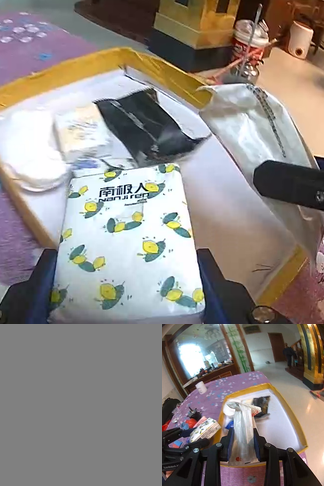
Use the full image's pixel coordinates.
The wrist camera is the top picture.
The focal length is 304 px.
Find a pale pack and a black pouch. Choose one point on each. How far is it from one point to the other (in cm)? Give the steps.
Pale pack: pixel (80, 133), depth: about 29.0 cm
Black pouch: pixel (147, 127), depth: about 27.8 cm
Gap across the image: about 6.4 cm
Depth gap = 29.0 - 27.8 = 1.2 cm
Straight-line distance = sqrt(gap across the image^2 + depth gap^2) = sqrt(6.4^2 + 1.2^2) = 6.5 cm
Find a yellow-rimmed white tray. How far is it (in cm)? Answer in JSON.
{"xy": [39, 80], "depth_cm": 33.2}
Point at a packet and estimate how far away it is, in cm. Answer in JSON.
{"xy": [261, 140], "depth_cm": 15.5}
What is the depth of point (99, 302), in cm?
9.3
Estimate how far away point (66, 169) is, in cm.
25.5
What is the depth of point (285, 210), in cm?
14.6
